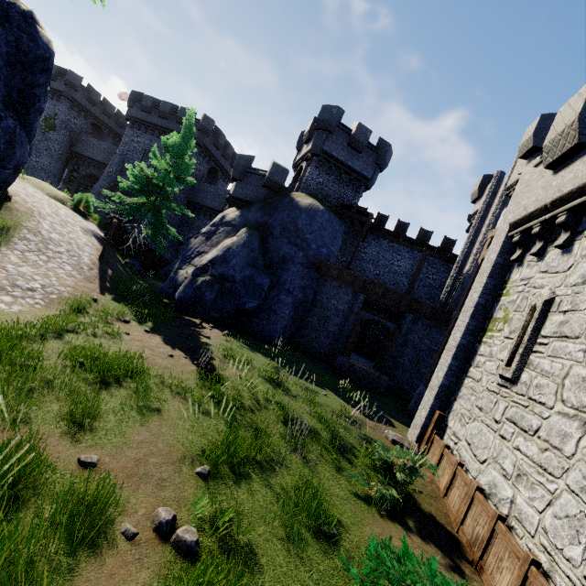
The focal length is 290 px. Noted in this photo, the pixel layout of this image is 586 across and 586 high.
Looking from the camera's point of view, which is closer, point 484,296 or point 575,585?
point 575,585

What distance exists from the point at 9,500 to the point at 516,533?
7.78 meters

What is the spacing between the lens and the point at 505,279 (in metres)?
9.69

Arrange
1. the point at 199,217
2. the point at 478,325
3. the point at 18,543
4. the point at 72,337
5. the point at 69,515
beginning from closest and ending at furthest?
the point at 18,543 < the point at 69,515 < the point at 72,337 < the point at 478,325 < the point at 199,217

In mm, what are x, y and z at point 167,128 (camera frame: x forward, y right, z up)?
(33906, -14569, 19019)

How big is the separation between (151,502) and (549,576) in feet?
19.7

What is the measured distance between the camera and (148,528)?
12.1 feet

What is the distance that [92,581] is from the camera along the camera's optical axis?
9.66ft

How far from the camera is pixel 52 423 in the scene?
185 inches

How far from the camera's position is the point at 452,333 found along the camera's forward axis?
10.8 m

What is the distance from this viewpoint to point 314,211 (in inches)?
797

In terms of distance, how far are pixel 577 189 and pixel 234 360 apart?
11.0 meters

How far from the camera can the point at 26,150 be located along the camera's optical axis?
12.8 metres

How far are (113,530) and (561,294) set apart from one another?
941 centimetres

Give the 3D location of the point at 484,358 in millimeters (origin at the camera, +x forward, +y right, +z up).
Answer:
(8875, 5810, -1983)

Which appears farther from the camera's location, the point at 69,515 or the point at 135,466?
the point at 135,466

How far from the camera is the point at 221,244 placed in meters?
18.1

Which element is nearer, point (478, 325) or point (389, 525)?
point (389, 525)

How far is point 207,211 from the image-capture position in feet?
113

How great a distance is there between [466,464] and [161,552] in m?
7.40

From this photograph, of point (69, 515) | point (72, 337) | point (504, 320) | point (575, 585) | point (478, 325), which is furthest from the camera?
point (478, 325)

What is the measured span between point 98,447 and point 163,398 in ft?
7.04

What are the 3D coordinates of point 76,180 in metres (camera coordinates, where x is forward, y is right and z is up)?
(39.97, -29.54, 15.30)
